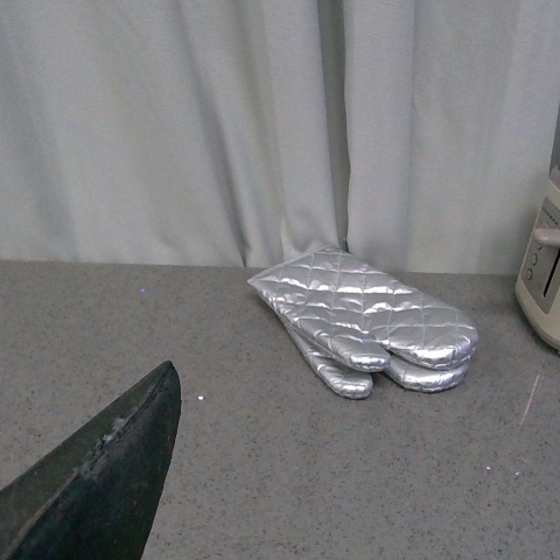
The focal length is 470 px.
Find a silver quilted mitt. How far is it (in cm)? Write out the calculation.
Pixel: (365, 321)
Endpoints: (258, 274), (460, 378)
Size in pixels = sqrt((460 - 258)^2 + (378 - 274)^2) = 227 px
True size: about 28.0 cm
Depth = focal length * true size / size in pixels = 470 * 28.0 / 227 = 58.0 cm
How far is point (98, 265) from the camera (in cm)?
68.6
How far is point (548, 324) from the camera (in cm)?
53.0
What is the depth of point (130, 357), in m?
0.520
